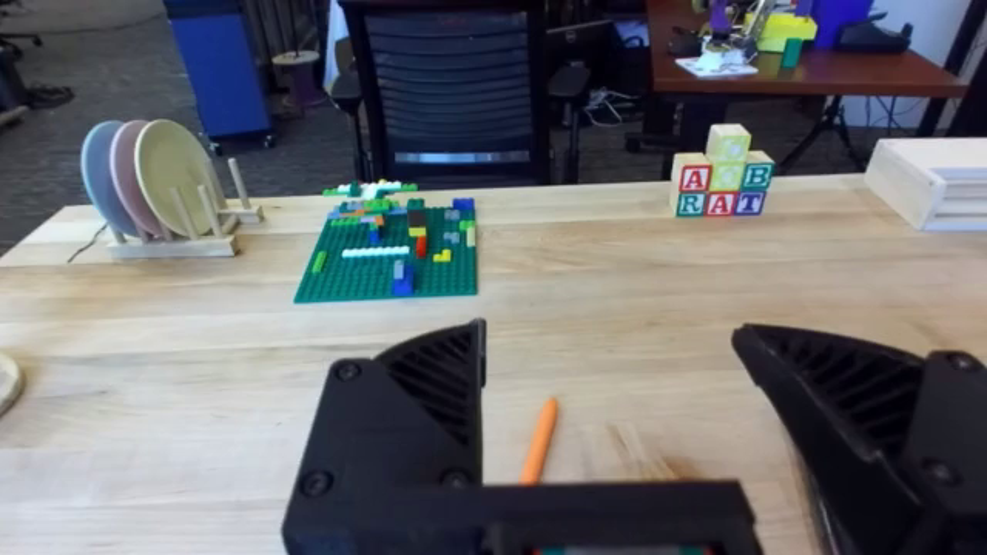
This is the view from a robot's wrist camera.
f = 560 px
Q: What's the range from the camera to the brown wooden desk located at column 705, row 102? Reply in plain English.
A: Somewhere near 140.5 cm.
